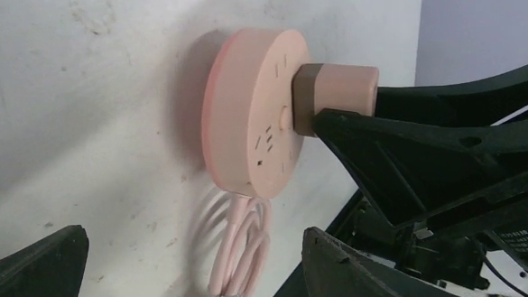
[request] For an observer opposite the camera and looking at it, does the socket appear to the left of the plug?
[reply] no
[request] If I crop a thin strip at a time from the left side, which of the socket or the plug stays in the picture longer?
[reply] the plug
